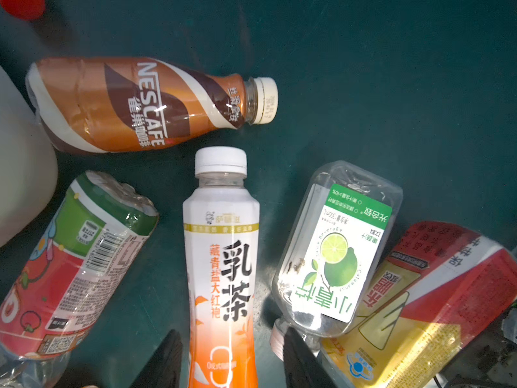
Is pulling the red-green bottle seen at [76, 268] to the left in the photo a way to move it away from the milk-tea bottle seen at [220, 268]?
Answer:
yes
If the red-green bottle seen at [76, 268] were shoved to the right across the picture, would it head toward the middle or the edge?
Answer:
the middle
